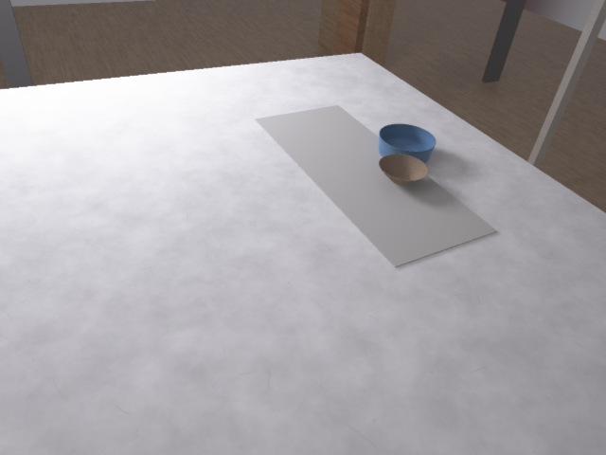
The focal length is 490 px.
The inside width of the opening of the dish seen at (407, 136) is 113 mm.
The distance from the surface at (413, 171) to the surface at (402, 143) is 124 mm.
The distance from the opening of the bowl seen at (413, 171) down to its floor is 27 mm.
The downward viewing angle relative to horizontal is 39 deg.
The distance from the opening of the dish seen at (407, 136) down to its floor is 33 mm.
